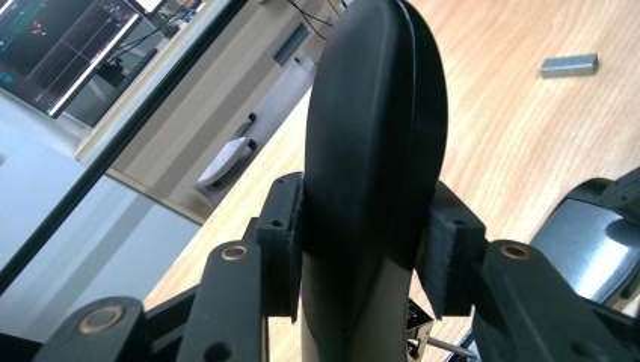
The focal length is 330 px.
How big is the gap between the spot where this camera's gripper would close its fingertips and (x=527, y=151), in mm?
208

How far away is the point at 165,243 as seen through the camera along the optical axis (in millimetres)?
1417

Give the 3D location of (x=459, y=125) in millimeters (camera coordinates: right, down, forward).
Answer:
(132, -52, 310)

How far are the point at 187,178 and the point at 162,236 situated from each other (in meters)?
0.27

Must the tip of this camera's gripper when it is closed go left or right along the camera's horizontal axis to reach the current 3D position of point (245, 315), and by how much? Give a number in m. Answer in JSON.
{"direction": "left", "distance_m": 0.022}

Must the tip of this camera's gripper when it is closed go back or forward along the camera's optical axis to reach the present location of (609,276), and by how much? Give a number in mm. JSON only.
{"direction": "forward", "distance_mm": 59}

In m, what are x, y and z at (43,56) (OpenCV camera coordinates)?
(-1.207, -0.540, 1.414)

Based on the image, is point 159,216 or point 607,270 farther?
point 159,216

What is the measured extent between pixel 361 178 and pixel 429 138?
0.02 metres

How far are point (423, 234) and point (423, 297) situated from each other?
18.1 centimetres

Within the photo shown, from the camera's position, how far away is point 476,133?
294 mm

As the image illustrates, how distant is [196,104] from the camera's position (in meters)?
1.43

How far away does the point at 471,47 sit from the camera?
359mm

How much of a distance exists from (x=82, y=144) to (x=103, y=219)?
31.7cm

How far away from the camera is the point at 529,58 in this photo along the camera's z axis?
0.990 feet

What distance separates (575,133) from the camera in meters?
0.24

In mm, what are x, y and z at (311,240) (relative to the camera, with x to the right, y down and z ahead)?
(-2, 17, 91)

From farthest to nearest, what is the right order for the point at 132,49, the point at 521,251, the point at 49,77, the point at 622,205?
the point at 132,49 → the point at 49,77 → the point at 622,205 → the point at 521,251

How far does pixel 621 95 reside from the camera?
0.23 meters

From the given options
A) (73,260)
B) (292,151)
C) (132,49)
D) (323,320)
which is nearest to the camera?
(323,320)

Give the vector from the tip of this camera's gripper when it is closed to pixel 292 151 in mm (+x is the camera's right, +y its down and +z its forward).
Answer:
(-52, -50, 372)

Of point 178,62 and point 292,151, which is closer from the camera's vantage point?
point 292,151

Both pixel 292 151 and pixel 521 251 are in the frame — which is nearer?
pixel 521 251

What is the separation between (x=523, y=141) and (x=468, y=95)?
8.4 centimetres

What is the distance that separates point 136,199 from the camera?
4.300 ft

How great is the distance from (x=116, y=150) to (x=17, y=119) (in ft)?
1.70

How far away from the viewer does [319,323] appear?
0.303 ft
